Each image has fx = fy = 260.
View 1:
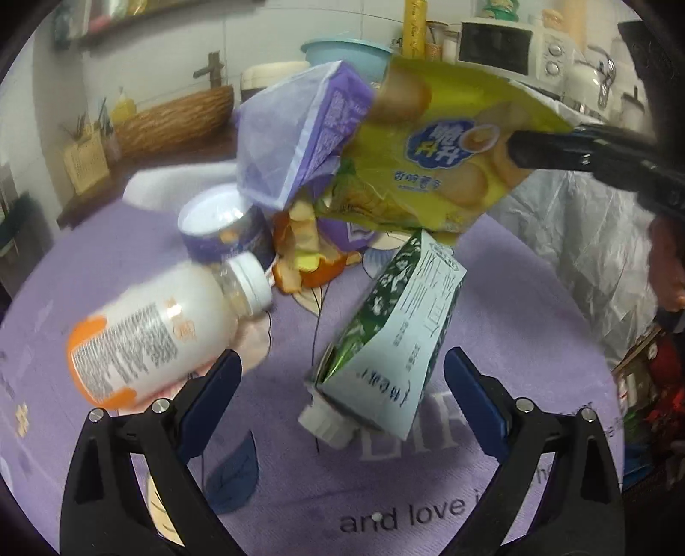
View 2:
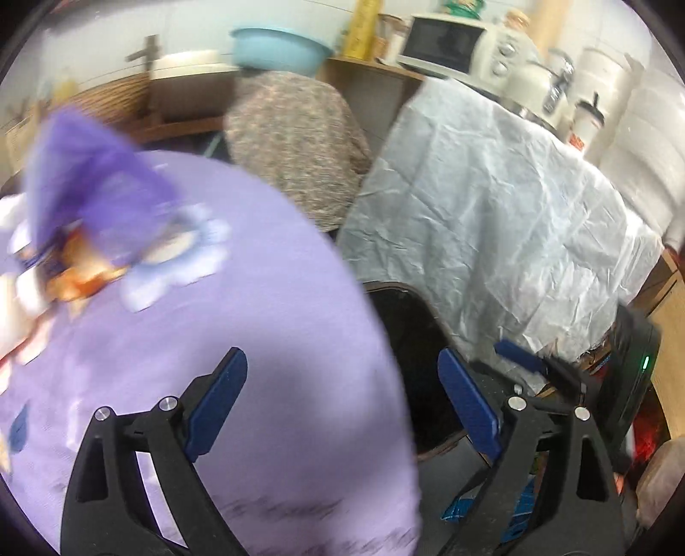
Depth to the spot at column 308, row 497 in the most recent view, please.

Approx. 11 cm

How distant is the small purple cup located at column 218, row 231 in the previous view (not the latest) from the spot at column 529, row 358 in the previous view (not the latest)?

Approx. 24 cm

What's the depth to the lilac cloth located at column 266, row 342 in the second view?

Approx. 18 cm

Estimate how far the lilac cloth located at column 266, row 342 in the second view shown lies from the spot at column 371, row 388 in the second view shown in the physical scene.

Approx. 8 cm

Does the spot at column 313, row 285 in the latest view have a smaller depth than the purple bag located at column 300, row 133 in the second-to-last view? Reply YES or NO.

NO

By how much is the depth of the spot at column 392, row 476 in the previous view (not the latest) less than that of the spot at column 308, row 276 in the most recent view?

12 cm

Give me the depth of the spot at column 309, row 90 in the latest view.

Approx. 61 cm

